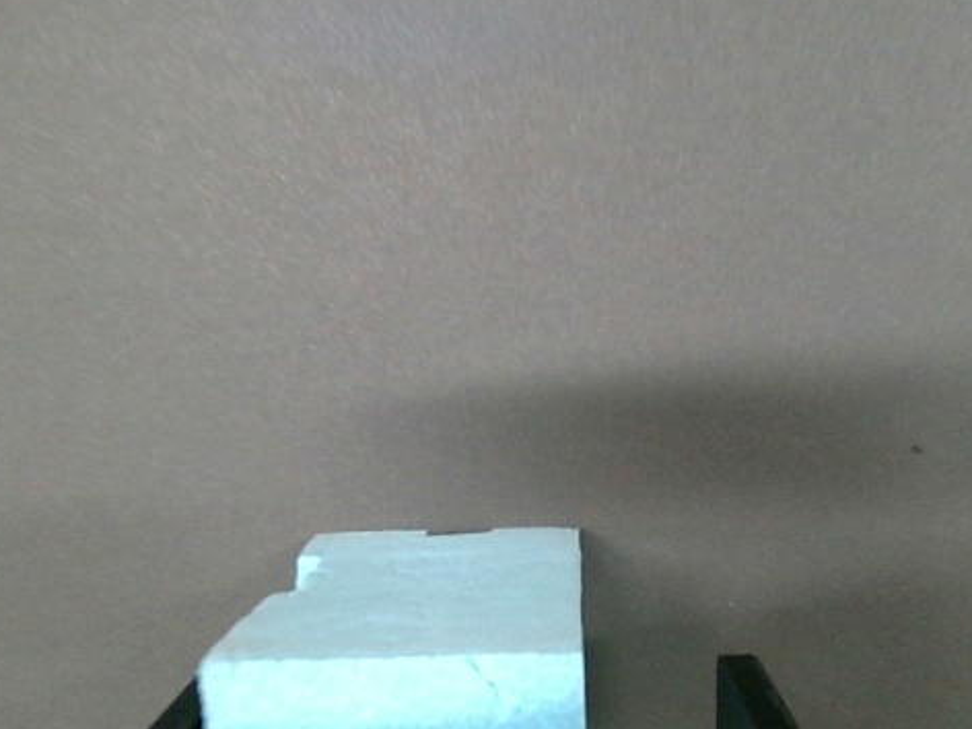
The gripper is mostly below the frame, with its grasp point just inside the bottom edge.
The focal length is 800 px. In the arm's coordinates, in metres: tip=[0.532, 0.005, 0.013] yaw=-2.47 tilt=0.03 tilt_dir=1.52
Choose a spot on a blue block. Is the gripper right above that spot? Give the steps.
Blue block: at (412, 709)
Where the gripper would land: (487, 710)
Offset right in the image: about -0.006 m
Offset up in the image: about 0.025 m
Image right, in the arm's axes = (cos(yaw), sin(yaw)) = (cos(-2.47), sin(-2.47)) = (-0.783, -0.622)
Image up, in the arm's axes = (-sin(yaw), cos(yaw)) = (0.622, -0.783)
Move = offset right * image right + offset up * image up = -0.006 * (-0.783, -0.622) + 0.025 * (0.622, -0.783) = (0.020, -0.016) m
Goal = tip + move = (0.532, 0.005) + (0.020, -0.016) = (0.552, -0.011) m
Distance to move = sqrt(0.020^2 + (-0.016)^2) = 0.026 m
Lined up (within 0.02 m)? 0.026 >= 0.02, so no
